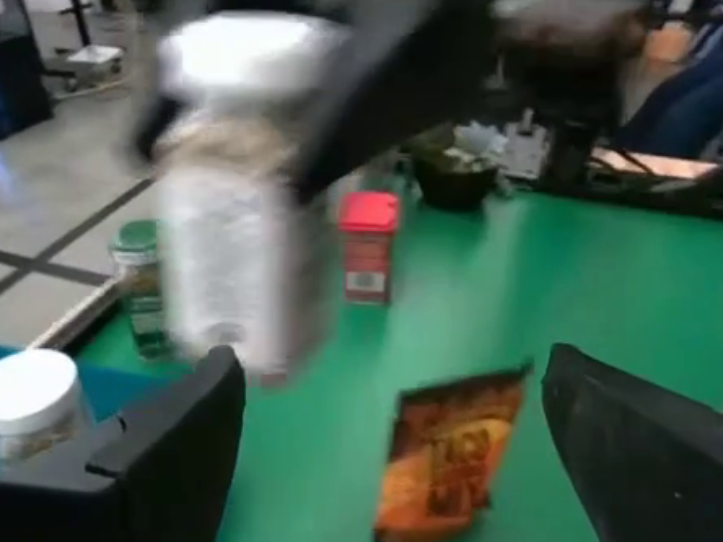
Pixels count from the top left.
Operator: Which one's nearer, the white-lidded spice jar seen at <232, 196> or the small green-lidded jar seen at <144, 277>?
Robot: white-lidded spice jar
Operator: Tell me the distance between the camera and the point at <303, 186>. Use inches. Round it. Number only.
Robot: 5
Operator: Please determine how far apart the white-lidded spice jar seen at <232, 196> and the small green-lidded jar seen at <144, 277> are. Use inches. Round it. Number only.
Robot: 10
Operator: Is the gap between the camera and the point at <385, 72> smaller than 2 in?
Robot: No.
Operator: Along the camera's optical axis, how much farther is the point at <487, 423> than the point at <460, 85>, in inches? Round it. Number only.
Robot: 4
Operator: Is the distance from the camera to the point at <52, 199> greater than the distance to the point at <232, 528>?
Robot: Yes.
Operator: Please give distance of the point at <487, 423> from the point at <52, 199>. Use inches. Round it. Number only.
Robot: 108
